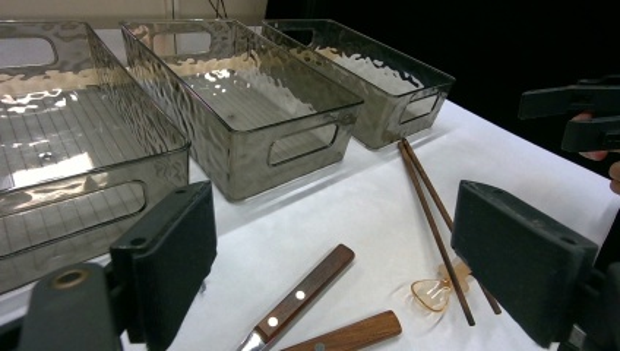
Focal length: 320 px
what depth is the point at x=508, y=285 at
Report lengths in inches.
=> 3.1 in
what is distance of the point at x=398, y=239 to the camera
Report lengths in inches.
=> 11.4 in
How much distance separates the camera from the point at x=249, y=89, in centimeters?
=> 45.5 cm
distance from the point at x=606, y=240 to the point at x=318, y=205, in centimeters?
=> 32.6 cm
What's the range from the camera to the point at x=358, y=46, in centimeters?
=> 54.0 cm
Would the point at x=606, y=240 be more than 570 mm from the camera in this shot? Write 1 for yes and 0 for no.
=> 0
